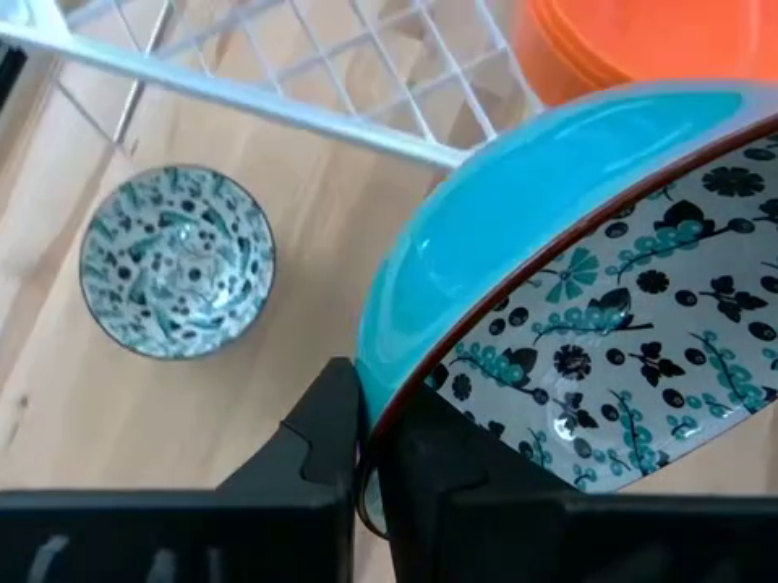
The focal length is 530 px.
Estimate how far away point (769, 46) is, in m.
0.23
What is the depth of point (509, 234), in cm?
7.6
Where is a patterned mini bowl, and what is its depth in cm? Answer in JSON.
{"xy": [177, 266], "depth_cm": 36.6}
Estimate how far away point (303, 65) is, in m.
0.39
